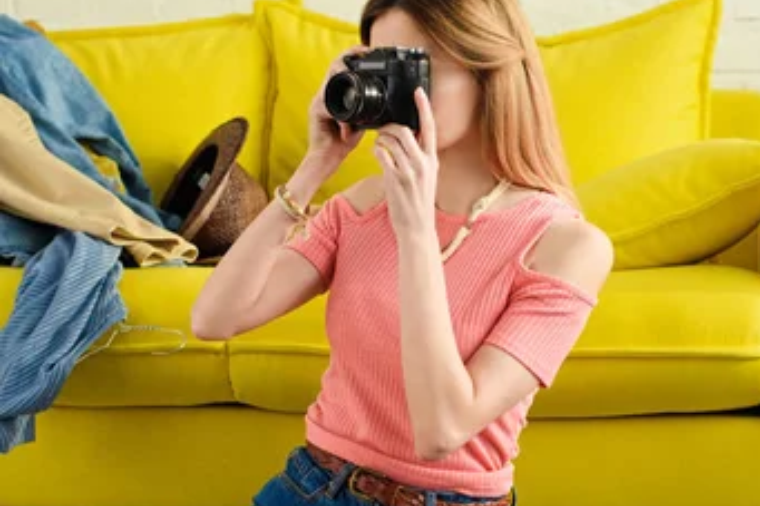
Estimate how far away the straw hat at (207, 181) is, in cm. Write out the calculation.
Edge pixels: (247, 121), (166, 216)
Actual size ≈ 18.4 cm
Size in pixels = √((247 − 166)² + (216 − 121)²) = 125 px
Focal length ≈ 1720 px
Depth = focal length × actual size / size in pixels = 1720 × 18.4 / 125 = 253.2 cm
